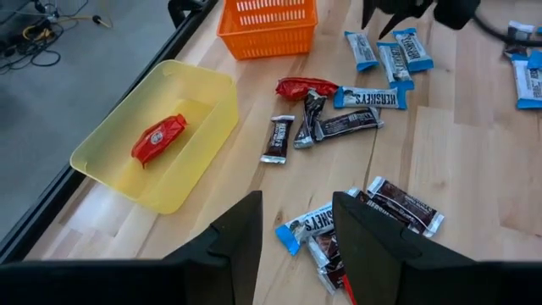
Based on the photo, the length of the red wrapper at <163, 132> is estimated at eighty-two millimetres.
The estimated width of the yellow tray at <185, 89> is one hundred thirty-eight millimetres.
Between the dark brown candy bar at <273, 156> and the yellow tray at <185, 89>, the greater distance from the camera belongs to the yellow tray.
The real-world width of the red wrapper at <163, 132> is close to thirty-five millimetres.
